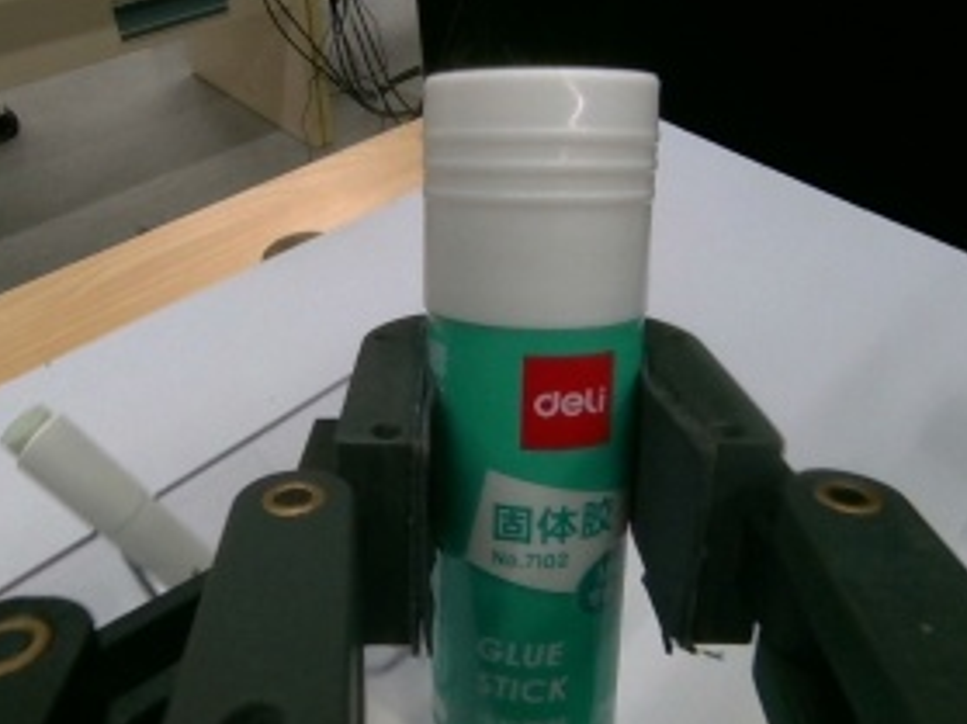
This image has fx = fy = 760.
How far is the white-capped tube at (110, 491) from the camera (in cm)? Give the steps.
Actual size ~ 1.2 cm
Edge pixels: (87, 520), (127, 473)
Size in pixels = sqrt((127 - 87)**2 + (520 - 473)**2) = 62 px
Distance from the camera = focal length * actual size / size in pixels = 760 * 1.2 / 62 = 14.7 cm
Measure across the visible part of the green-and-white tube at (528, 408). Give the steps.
Actual size ~ 2.1 cm
Edge pixels: (441, 408), (632, 408)
Size in pixels = 632 - 441 = 191 px
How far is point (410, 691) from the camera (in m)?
0.24
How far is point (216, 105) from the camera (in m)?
1.92
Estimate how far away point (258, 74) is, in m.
1.80
